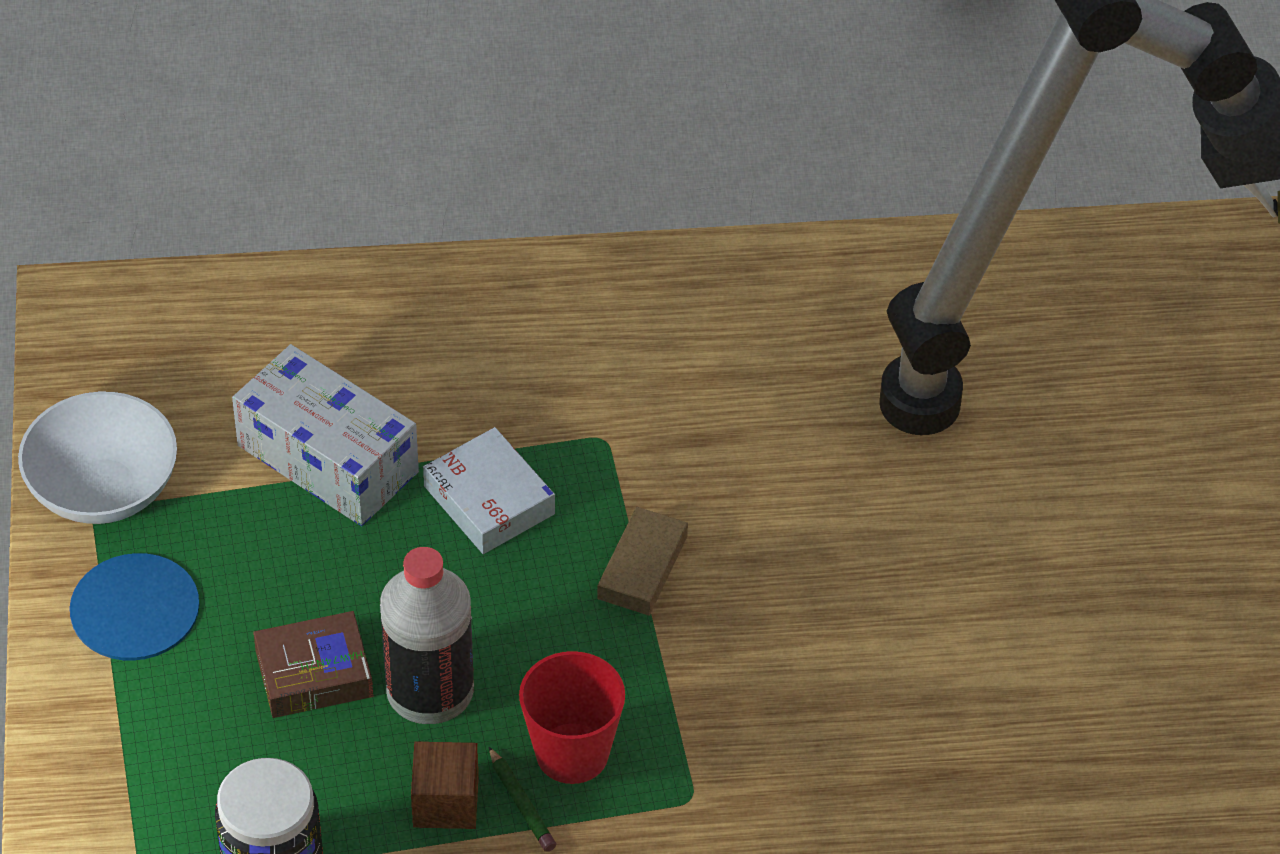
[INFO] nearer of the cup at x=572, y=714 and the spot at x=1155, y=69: cup at x=572, y=714
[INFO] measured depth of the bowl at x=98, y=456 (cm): 312
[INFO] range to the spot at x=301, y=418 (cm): 307
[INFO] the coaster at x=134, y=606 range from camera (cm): 302
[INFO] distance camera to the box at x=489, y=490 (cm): 307
